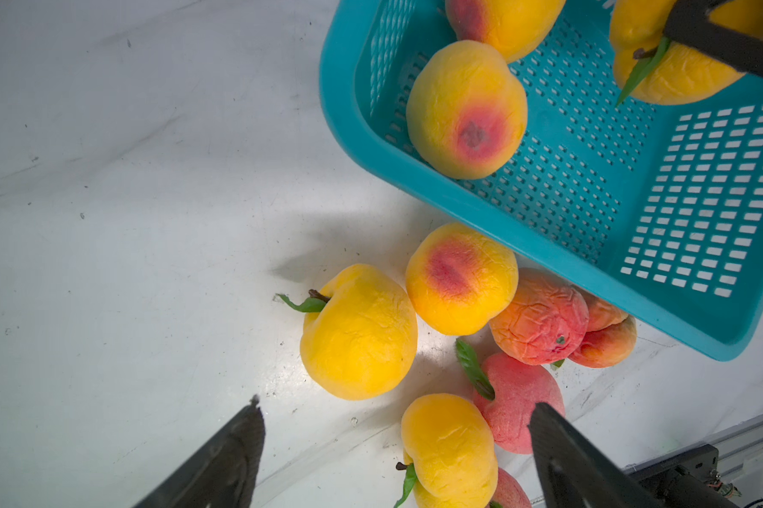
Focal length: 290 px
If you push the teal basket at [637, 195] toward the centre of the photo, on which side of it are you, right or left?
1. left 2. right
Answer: 2
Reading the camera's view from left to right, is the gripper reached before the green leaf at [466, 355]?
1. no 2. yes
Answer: 2
